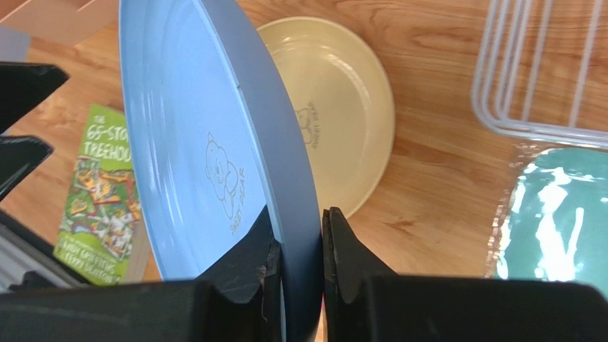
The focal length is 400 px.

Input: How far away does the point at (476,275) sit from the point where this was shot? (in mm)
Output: 308
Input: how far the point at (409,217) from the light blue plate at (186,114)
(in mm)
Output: 206
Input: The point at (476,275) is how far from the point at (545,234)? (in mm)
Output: 58
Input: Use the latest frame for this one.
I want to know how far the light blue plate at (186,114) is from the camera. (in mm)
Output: 211
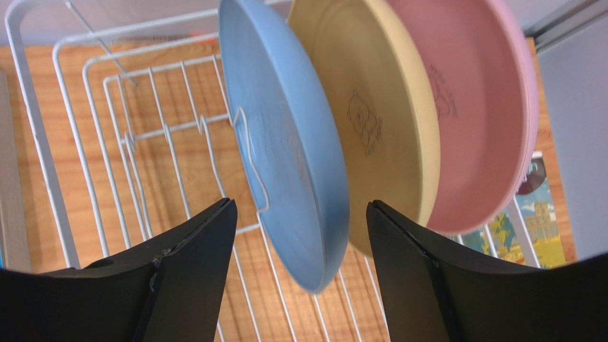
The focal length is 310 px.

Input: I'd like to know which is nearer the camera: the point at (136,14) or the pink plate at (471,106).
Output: pink plate at (471,106)
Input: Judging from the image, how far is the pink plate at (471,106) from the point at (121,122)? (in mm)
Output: 307
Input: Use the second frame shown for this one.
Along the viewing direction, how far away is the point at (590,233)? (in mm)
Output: 387
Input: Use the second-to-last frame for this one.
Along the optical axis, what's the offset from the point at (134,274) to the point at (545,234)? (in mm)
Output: -160
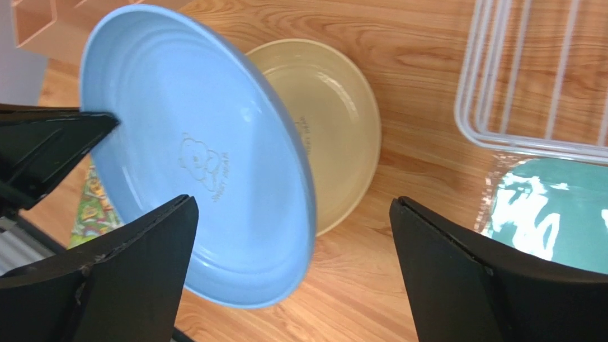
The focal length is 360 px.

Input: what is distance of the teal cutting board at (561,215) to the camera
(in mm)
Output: 276
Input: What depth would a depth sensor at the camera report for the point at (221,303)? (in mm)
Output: 239
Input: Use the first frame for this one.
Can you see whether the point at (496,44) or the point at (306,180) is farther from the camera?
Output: point at (496,44)
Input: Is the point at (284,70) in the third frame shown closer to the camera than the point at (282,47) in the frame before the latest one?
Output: no
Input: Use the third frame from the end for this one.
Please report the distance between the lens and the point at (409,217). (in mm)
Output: 333
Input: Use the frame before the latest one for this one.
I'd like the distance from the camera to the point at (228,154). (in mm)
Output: 317
